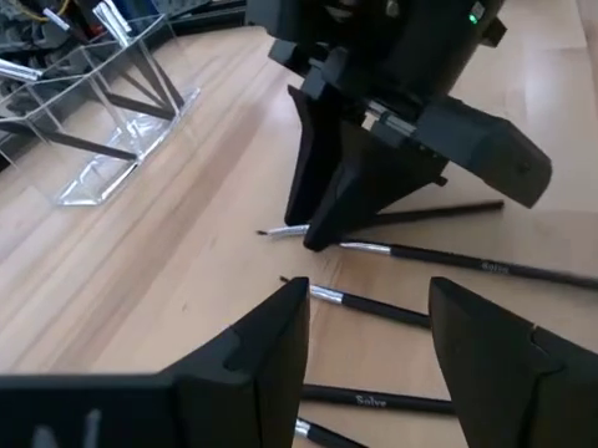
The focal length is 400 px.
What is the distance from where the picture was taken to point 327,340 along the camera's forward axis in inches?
7.37

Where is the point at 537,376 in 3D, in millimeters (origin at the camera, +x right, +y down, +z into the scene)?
(35, 23, 56)

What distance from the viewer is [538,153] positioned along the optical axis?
15.2 cm

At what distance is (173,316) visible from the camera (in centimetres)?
22.6

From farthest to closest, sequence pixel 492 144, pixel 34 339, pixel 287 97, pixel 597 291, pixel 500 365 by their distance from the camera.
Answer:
pixel 287 97 > pixel 34 339 > pixel 597 291 > pixel 492 144 > pixel 500 365

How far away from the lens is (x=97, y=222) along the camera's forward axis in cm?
31.7

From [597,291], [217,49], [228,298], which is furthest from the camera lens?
[217,49]

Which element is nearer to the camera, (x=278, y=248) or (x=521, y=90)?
(x=278, y=248)

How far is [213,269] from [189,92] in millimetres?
276

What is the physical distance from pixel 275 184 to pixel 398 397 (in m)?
0.169

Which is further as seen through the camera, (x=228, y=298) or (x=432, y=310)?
(x=228, y=298)

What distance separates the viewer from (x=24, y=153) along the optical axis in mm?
451

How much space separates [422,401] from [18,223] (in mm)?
347

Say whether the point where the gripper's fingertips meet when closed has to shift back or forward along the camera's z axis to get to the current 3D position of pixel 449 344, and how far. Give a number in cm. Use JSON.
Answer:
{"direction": "back", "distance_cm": 2.0}

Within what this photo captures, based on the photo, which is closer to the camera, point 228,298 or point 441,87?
point 441,87

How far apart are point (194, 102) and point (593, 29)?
37.5 cm

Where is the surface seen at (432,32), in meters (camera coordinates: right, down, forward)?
(0.054, -0.076, 0.157)

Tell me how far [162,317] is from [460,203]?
0.178 metres

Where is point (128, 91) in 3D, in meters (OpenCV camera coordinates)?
(-0.147, -0.115, 0.365)

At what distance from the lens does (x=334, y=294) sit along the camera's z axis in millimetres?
201

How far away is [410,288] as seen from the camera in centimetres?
19.3

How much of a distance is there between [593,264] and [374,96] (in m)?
0.126

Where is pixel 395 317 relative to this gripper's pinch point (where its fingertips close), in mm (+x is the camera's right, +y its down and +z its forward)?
(25, 23, 74)

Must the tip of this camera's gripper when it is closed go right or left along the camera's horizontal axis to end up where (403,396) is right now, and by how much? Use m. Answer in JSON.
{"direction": "right", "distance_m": 0.022}

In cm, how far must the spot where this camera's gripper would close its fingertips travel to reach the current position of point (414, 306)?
8.7

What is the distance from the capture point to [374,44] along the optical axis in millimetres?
167

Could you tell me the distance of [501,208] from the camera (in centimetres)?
21.1
